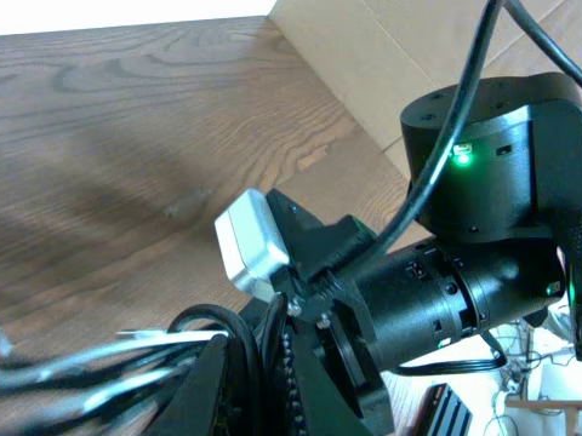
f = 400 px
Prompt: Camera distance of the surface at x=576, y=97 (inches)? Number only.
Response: 6.5

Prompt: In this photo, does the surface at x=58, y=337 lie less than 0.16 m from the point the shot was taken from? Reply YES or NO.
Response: NO

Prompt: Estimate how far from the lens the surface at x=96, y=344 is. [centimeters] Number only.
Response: 36.2

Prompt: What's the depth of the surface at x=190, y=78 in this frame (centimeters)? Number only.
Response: 63.2

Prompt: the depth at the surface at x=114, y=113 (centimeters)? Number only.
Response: 50.9

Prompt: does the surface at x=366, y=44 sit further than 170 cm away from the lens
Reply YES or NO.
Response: NO

